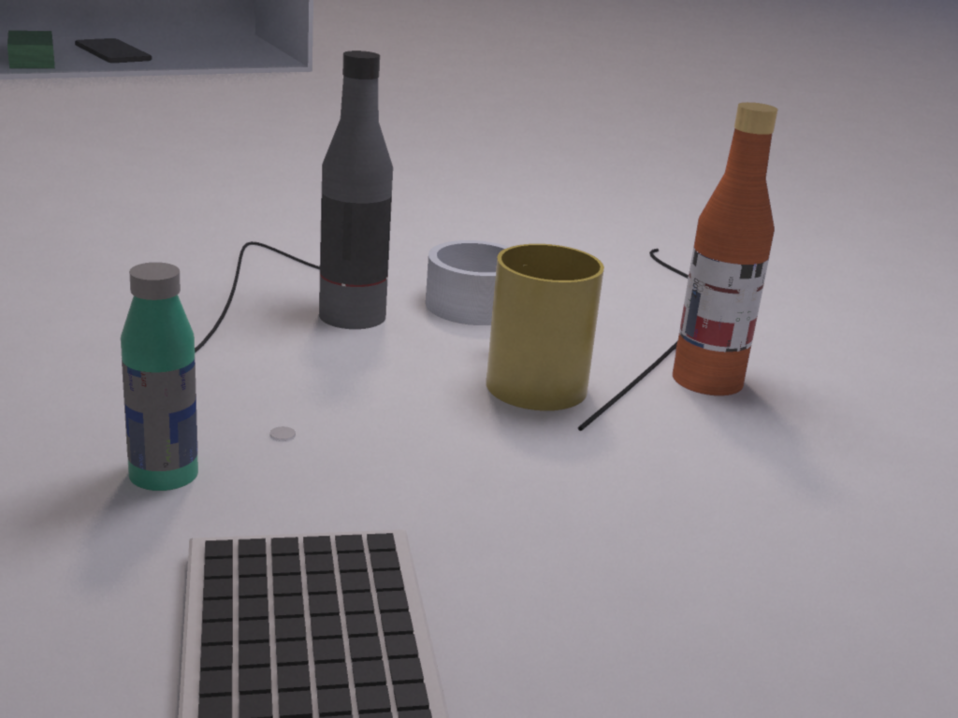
which nearer pixel column 361, row 584 vs pixel column 199, row 688 = pixel column 199, row 688
distance camera to the bottle at column 355, row 204 (centimetres) = 95.3
lens-to-mug at column 544, row 325 distance (centimetres) = 86.1
camera-to-pixel column 433, row 263 distance (centimetres) = 103.1
camera-to-pixel column 341, row 646 distance (centimetres) = 60.0
